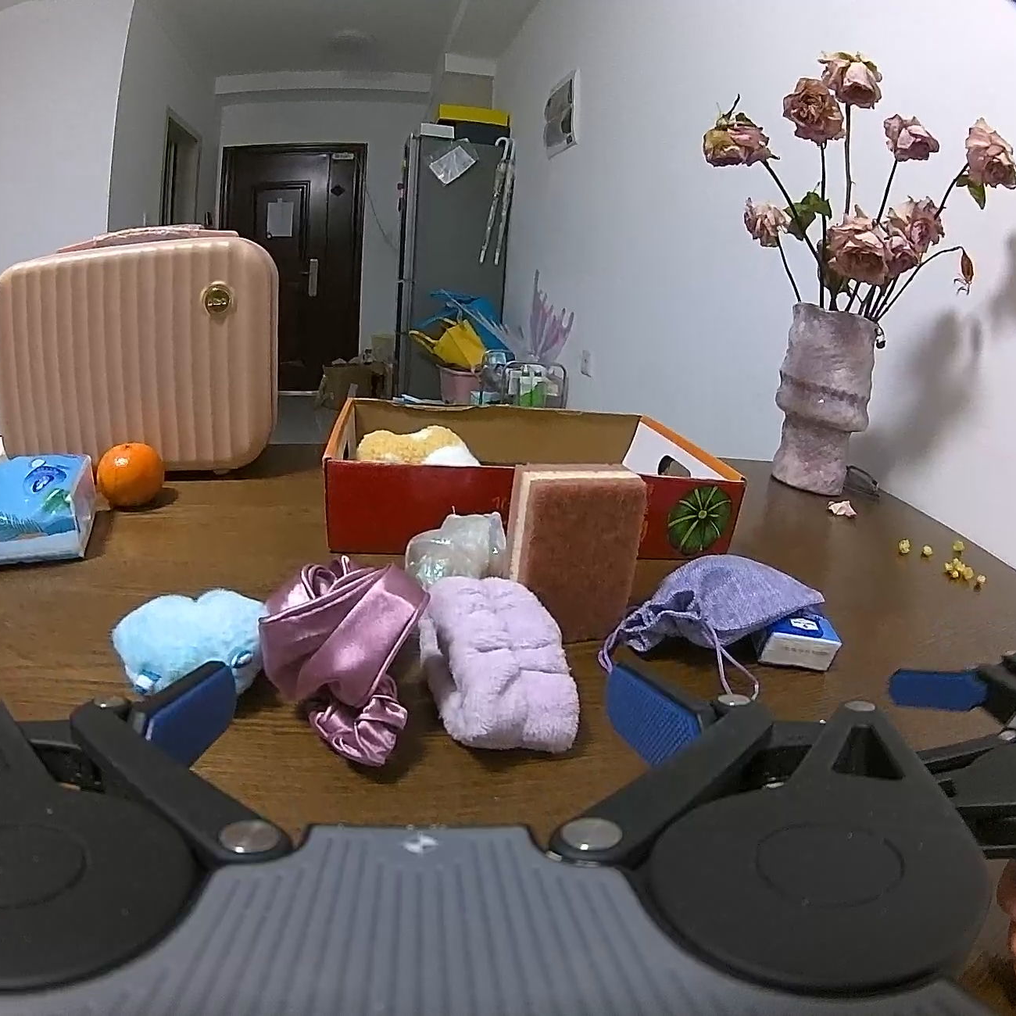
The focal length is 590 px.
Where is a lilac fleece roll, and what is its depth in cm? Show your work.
Location: (501, 661)
Edges: (422, 667), (568, 661)
Size in pixels = √((568 − 422)² + (667 − 661)²) = 146 px
Actual size ≈ 6.6 cm
Depth = focal length × actual size / size in pixels = 590 × 6.6 / 146 = 26.7 cm
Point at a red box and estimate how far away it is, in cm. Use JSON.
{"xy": [700, 516], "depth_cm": 42.5}
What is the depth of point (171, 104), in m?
2.627
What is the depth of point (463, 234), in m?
2.848
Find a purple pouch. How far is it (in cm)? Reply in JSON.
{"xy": [724, 602], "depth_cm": 30.8}
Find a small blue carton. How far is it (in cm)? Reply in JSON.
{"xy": [802, 642], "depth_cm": 29.3}
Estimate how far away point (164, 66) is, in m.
2.332
